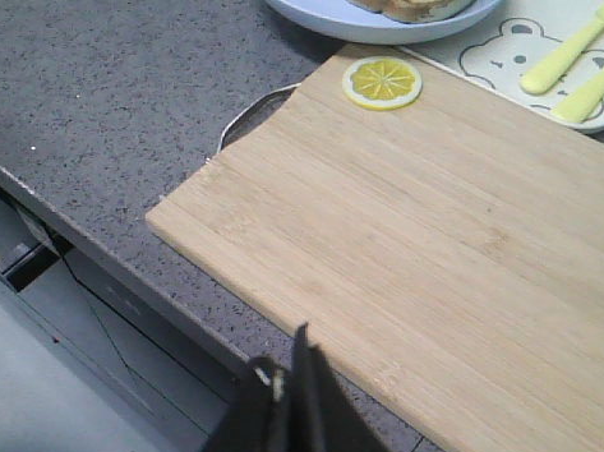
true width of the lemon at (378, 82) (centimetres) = 5.8
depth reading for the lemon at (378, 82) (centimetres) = 46.8
